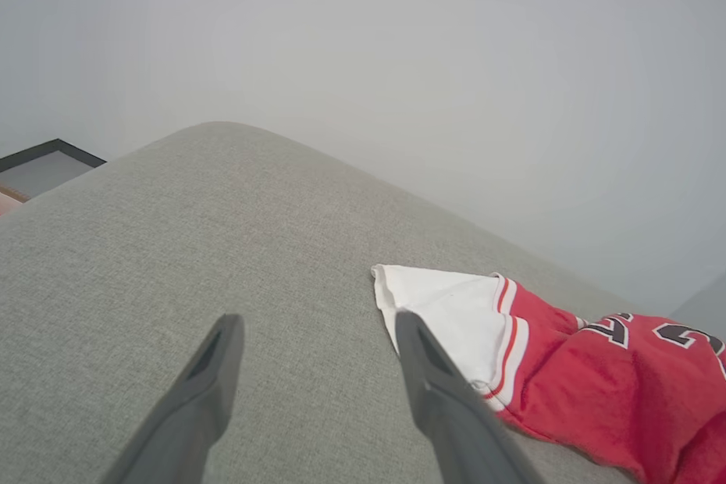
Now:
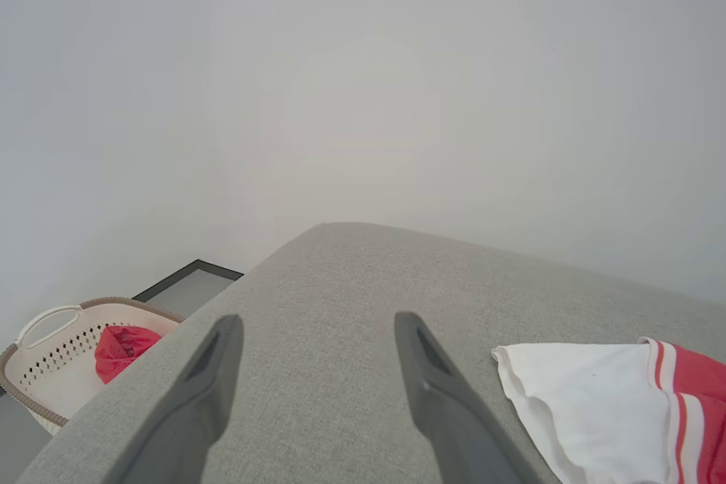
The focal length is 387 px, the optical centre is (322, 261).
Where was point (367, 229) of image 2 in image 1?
[268, 136]
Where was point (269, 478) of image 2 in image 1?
[137, 363]
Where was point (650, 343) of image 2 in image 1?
[499, 278]
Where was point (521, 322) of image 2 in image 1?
[399, 246]
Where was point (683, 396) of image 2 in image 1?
[517, 319]
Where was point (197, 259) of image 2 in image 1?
[58, 139]
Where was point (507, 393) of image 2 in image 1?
[378, 304]
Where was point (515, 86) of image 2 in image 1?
[436, 27]
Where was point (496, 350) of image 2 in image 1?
[375, 267]
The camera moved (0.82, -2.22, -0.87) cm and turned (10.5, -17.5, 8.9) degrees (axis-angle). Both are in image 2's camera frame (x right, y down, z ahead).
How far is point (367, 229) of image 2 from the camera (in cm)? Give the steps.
Match in image 1: (268, 136)
Lens distortion: small
With the camera's turn undone = (268, 136) rotated by (-10.5, 17.5, -8.9) degrees = (374, 211)
Shift in y = 211 - 229 = -18 px
Pixels from centre = 211 - 261 = -50 px
Depth = (focal length * move down - pixels from centre * move ahead) / shift = (387 * (-2.22) - (-50) * (-0.87)) / (-18) = (-859.14 - 43.5) / (-18) = -902.64 / (-18) = 50.1 cm
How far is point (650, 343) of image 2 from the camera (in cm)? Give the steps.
Match in image 1: (499, 278)
Lens distortion: too large to triangulate
Depth by eye: about 28.0 cm
